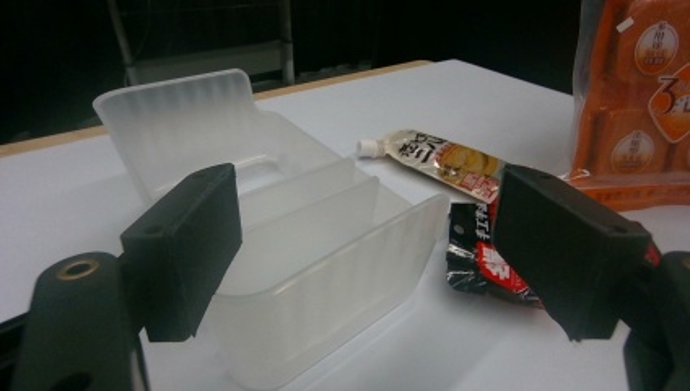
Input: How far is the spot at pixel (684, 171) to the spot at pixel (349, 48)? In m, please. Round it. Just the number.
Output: 2.56
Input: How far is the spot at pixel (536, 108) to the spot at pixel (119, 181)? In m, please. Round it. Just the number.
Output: 0.54
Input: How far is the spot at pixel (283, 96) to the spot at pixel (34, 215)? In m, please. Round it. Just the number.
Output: 0.32
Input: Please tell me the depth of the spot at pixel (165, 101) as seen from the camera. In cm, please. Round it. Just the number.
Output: 29
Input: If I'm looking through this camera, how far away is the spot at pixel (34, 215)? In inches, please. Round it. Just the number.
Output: 11
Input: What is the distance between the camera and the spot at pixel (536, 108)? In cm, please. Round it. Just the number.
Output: 51
